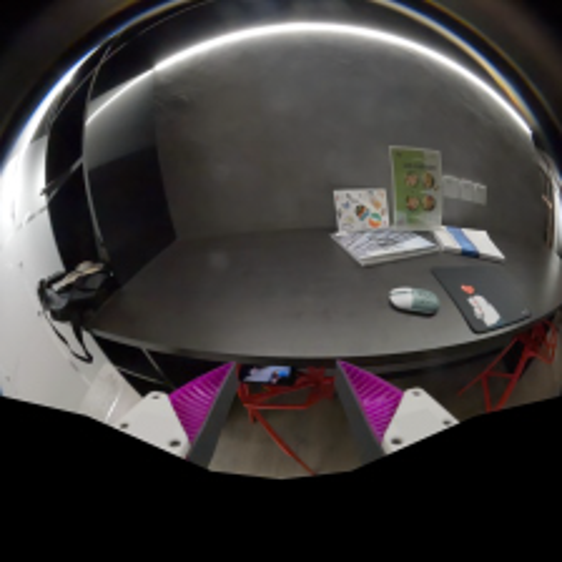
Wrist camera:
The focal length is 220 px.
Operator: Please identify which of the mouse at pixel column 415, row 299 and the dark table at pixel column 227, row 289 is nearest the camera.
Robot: the mouse
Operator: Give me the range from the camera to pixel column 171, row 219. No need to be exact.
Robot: ~89 centimetres
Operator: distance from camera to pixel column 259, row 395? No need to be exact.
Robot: ~59 centimetres
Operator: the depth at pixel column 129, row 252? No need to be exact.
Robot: ~64 centimetres
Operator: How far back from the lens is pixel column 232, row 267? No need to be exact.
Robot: ~61 centimetres
